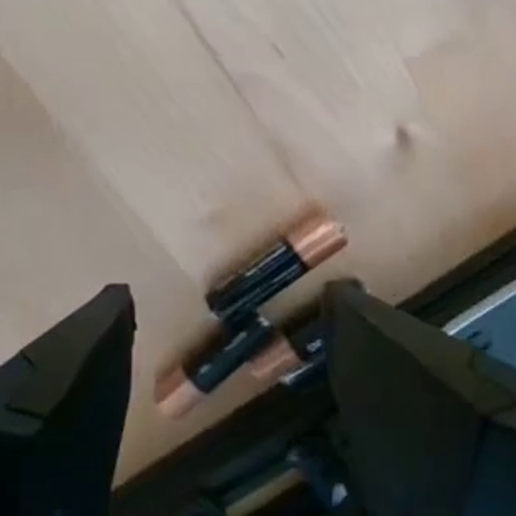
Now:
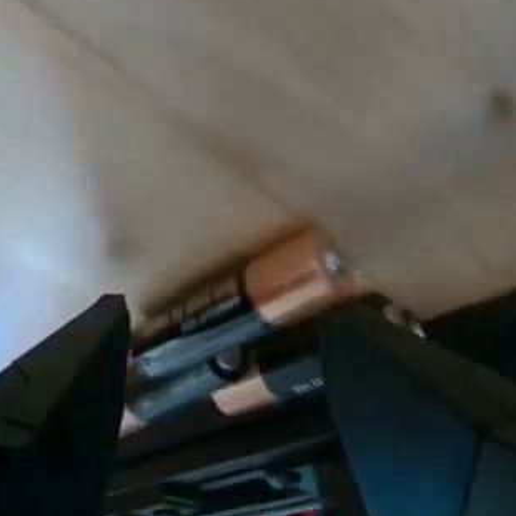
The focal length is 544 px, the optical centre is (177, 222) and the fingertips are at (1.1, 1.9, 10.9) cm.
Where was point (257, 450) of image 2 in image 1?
[279, 429]
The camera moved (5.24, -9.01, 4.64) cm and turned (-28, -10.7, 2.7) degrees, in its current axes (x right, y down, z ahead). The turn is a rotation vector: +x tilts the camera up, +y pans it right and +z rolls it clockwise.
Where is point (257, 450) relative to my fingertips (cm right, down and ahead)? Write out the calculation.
Match in image 1: (279, 429)
Lens distortion: small
With the camera's turn undone = (279, 429) rotated by (28, 10.7, -2.7) degrees = (385, 149)
Parallax in y = 149 − 450 = -301 px
Pixels from centre = 149 − 222 = -73 px
Depth = (focal length × move down − pixels from centre × move ahead) / parallax = (544 × (-9.01) − (-73) × 4.64) / (-301) = (-4901.44 − (-338.72)) / (-301) = -4562.72 / (-301) = 15.2 cm
Right of the camera = (x − centre x) × depth / focal length = (257 − 177) × 15.2 / 544 = 2.2 cm
Down from the camera = (y − centre y) × depth / focal length = (450 − 222) × 15.2 / 544 = 6.4 cm
Offset = (right, down, depth) − fingertips = (2.2, 6.4, 15.2) − (1.1, 1.9, 10.9) = (1.1, 4.5, 4.3) cm
Would closing now pinch that exact spot? no
